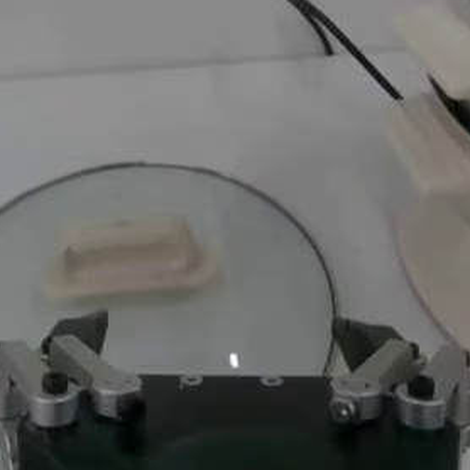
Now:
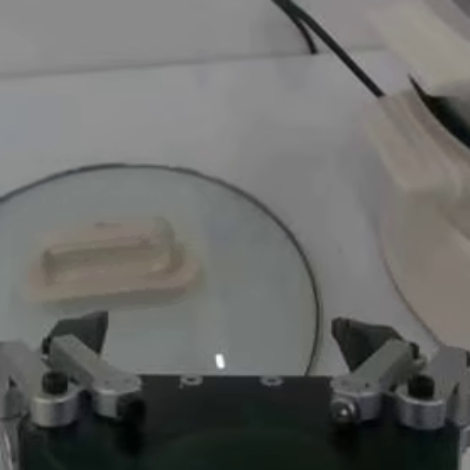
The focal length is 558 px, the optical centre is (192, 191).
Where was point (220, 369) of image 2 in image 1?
[233, 368]
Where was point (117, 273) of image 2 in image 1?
[137, 271]
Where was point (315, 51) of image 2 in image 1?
[331, 52]
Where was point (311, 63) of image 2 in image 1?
[330, 65]
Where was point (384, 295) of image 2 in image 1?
[400, 294]
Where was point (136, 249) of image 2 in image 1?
[155, 248]
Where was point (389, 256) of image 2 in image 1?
[407, 257]
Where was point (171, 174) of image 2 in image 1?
[189, 175]
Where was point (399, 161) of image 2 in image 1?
[419, 163]
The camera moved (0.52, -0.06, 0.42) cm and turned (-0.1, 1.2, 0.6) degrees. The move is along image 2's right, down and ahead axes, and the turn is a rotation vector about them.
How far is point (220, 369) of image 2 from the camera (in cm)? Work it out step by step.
Same point in image 1: (233, 368)
Lens distortion: small
Without the rotation = (233, 368) rotated by (0.1, -1.2, -0.6) degrees = (223, 366)
Shift in x = 223 − 220 = 3 px, too small to triangulate
Depth ≈ 33.7 cm
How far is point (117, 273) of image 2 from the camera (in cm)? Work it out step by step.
Same point in image 1: (137, 271)
Lens distortion: small
Without the rotation = (137, 271) rotated by (0.1, -1.2, -0.6) degrees = (126, 271)
Shift in x = 126 − 117 = 9 px, too small to triangulate
Depth ≈ 34.8 cm
